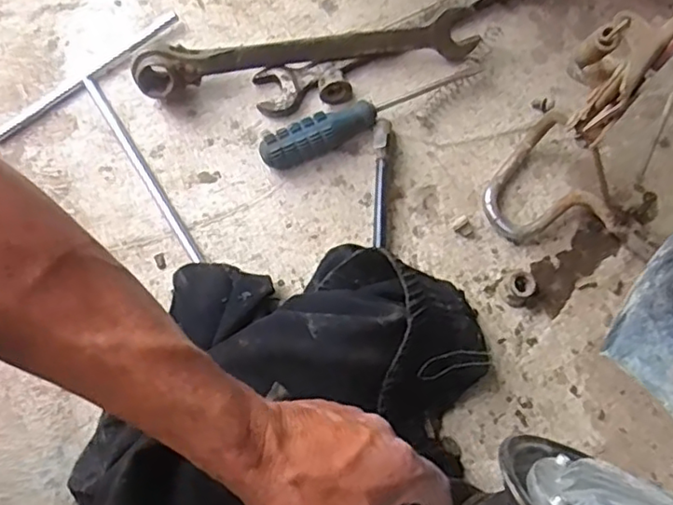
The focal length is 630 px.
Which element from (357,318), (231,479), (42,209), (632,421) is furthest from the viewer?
(632,421)

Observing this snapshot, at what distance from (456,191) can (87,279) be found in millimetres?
325

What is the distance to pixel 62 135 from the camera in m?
0.536

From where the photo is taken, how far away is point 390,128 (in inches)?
20.15

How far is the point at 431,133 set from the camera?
1.724ft

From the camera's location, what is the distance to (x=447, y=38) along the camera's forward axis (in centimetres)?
52.9

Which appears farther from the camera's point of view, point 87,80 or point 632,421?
point 87,80

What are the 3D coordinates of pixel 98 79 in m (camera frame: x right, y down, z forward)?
(-0.204, -0.148, 0.541)

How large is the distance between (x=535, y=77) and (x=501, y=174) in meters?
0.098

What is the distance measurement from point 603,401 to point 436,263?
161 mm

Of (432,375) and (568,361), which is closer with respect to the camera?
(432,375)

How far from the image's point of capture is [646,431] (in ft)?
1.529

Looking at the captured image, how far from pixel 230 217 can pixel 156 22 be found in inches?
7.56

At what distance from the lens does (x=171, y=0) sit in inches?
22.03

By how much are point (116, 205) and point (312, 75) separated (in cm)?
19.3

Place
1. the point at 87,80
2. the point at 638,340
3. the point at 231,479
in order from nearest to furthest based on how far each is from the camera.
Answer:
1. the point at 638,340
2. the point at 231,479
3. the point at 87,80

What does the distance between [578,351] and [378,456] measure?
0.230 m

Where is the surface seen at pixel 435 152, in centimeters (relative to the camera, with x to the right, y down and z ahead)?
(8.2, -8.3, 52.3)

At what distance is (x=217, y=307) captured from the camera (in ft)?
1.439

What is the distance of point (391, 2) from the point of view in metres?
0.566

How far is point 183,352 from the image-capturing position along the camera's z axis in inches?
11.28

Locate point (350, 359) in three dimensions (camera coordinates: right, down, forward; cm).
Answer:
(0.9, 6.8, 40.3)

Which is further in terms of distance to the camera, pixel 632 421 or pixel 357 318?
pixel 632 421
